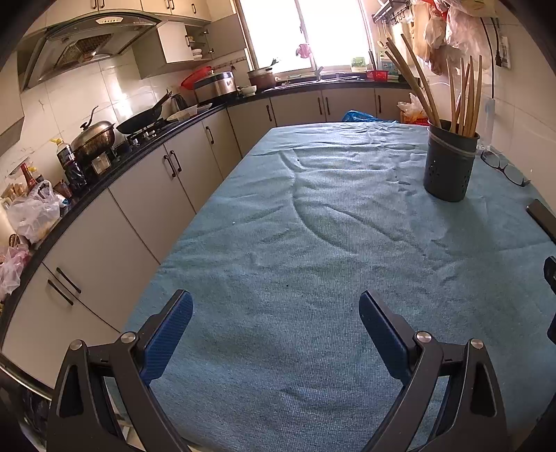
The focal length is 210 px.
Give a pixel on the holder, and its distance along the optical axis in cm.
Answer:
(449, 163), 19.8 cm

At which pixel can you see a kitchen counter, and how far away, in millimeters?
(104, 174), 631 millimeters

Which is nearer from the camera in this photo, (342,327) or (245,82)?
(342,327)

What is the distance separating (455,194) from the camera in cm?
21.5

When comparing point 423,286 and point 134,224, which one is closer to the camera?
point 423,286

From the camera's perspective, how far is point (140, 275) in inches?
31.14

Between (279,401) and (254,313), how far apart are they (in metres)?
0.080

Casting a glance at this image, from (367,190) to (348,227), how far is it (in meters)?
0.084

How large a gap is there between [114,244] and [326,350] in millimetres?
856

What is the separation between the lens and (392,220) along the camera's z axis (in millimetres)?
227

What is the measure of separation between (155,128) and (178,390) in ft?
4.549

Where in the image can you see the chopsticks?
(465, 97)

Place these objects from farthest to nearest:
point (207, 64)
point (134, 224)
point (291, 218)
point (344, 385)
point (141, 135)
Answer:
point (207, 64)
point (141, 135)
point (134, 224)
point (291, 218)
point (344, 385)

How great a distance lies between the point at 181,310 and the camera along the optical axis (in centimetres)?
9.4

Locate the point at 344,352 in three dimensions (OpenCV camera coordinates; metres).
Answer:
(0.050, 0.089, 0.134)

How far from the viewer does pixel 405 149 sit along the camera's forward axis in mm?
363

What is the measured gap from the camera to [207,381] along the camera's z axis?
132 mm

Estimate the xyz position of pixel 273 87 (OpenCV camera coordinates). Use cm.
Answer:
(-3.0, -125.8, 155.4)

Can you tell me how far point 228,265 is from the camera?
0.225 m

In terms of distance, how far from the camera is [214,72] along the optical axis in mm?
1609
